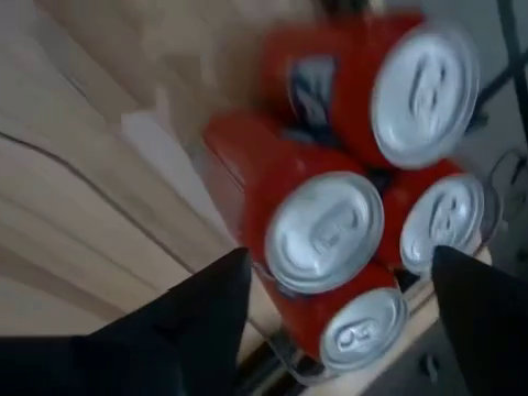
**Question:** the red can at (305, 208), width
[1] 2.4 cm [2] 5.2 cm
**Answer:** 2

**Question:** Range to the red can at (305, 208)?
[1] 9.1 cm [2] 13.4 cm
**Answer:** 2

